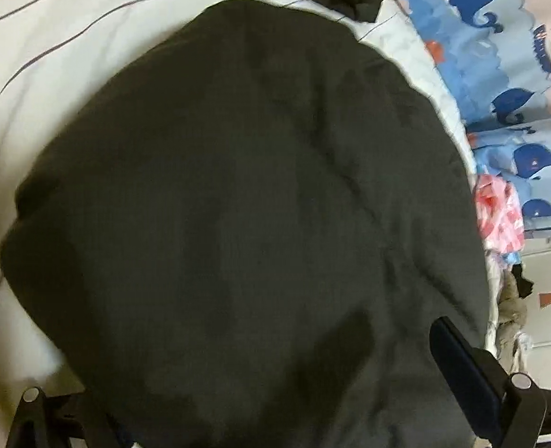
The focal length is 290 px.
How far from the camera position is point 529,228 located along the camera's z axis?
1121 millimetres

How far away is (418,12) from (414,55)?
253 mm

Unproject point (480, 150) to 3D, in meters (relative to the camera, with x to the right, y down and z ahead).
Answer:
(0.741, -0.285, 0.851)

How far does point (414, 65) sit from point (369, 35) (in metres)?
0.215

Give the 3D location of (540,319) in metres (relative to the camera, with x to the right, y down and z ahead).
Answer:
(1.540, 0.546, 1.099)

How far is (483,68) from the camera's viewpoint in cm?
71.9

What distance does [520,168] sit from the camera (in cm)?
81.9

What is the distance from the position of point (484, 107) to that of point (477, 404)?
46.64 inches

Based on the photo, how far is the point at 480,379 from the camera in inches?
2.31

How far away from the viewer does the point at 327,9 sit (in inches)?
14.67

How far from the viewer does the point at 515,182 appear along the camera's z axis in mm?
902

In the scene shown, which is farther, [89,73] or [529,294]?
[529,294]

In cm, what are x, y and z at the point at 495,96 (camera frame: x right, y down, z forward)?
(79.6, -50.1, 77.8)

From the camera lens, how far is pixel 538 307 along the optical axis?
114.6cm

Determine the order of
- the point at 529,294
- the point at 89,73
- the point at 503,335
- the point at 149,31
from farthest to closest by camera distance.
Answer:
the point at 529,294
the point at 503,335
the point at 149,31
the point at 89,73

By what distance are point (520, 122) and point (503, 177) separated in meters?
0.271

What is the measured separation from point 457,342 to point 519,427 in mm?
42

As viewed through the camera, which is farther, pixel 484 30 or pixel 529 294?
pixel 529 294

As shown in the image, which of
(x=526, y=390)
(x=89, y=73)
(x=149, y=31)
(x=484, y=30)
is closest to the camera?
(x=526, y=390)

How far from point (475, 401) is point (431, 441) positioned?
0.070 metres

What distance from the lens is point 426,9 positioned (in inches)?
25.53

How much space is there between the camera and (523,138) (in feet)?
2.440
